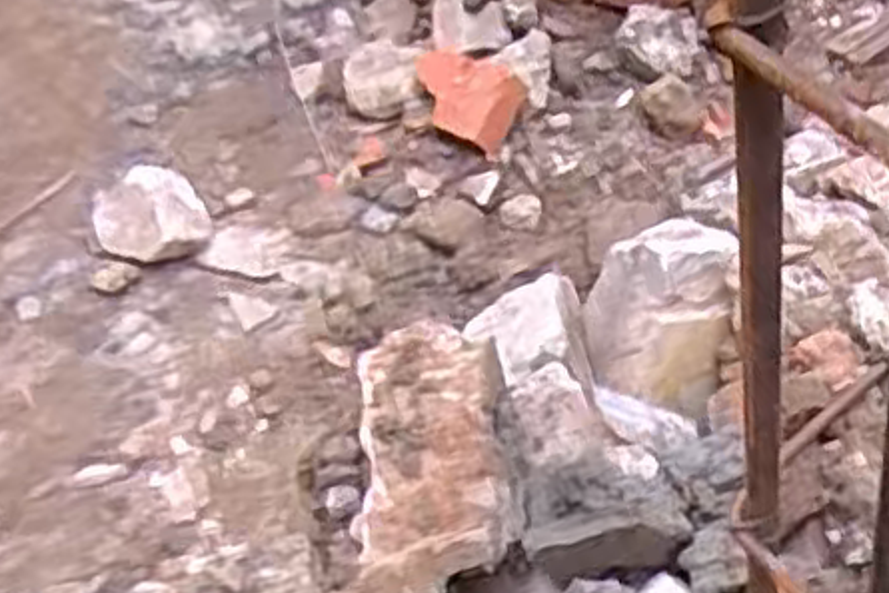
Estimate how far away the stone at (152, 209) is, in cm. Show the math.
Opposite edges: (90, 219), (212, 220)
True size ≈ 11.2 cm
Size in pixels = √((212 − 90)² + (220 − 219)²) = 122 px
Focal length ≈ 1240 px
Distance = focal length × true size / size in pixels = 1240 × 11.2 / 122 = 113.8 cm
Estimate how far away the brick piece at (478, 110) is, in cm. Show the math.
Opposite edges: (416, 64), (517, 121)
True size ≈ 11.2 cm
Size in pixels = √((517 − 416)² + (121 − 64)²) = 116 px
Distance = focal length × true size / size in pixels = 1240 × 11.2 / 116 = 119.7 cm
